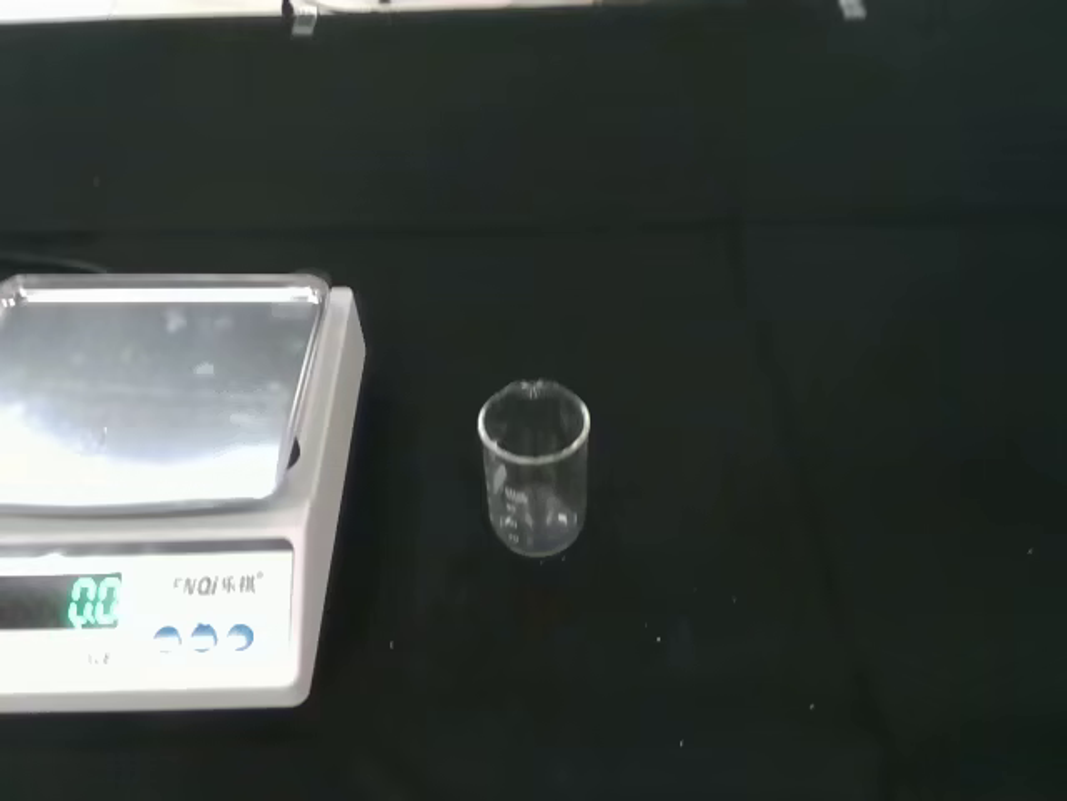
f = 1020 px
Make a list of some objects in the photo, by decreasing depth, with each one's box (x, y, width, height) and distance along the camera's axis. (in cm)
1. clear glass beaker: [478, 380, 112, 177], 51.4 cm
2. white digital scale: [0, 275, 365, 438], 48.0 cm

